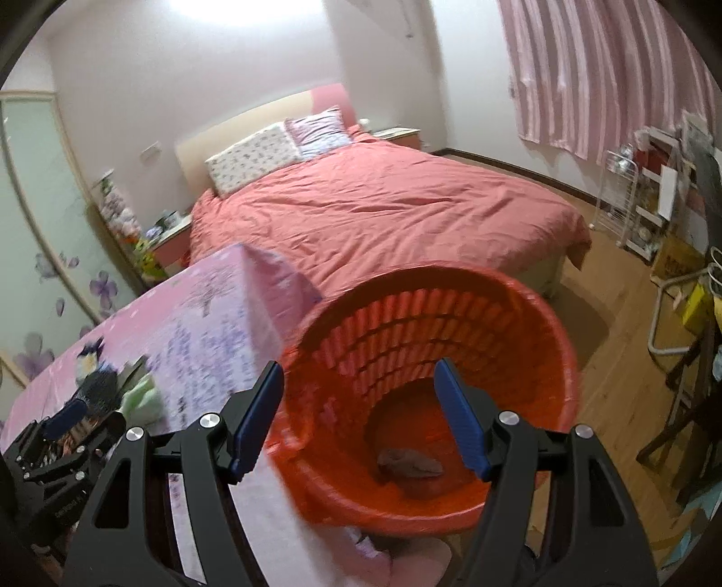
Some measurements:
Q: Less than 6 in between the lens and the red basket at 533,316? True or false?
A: False
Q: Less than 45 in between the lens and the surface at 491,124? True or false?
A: False
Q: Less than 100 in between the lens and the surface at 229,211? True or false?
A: True
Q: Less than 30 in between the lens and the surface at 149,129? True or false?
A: False
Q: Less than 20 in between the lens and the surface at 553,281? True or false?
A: False
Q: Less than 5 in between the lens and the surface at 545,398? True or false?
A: False
